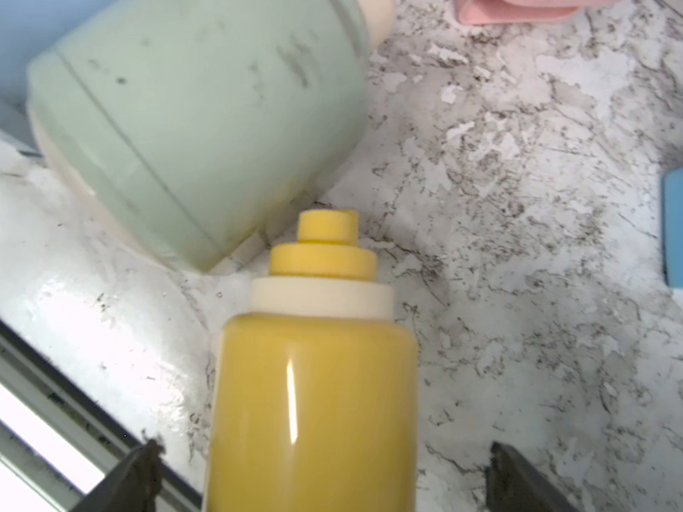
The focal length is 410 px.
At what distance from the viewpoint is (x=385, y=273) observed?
6.56 inches

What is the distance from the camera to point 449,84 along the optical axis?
17.7 cm

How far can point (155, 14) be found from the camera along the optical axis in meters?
0.073

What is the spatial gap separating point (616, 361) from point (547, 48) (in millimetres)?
132

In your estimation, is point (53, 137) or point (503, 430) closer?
point (53, 137)

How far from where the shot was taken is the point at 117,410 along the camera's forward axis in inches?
5.81

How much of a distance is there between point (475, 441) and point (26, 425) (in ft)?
0.555

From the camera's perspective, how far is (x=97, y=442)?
0.482 feet

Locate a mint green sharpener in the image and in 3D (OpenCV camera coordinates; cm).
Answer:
(199, 100), at (-2.6, -2.7, 7.3)

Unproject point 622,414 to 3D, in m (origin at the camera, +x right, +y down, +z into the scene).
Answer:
(0.118, 0.062, 0.178)

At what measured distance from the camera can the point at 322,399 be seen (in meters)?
0.073

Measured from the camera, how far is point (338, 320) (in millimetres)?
79

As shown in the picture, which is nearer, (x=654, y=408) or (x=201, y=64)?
(x=201, y=64)

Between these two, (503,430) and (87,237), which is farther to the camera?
(503,430)

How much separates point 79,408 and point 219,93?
0.131 m

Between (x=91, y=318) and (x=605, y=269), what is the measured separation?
0.211 meters

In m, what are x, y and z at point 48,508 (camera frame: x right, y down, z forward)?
(-0.105, 0.084, 0.142)

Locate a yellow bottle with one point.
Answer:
[311,369]

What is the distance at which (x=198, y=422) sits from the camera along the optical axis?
0.152m
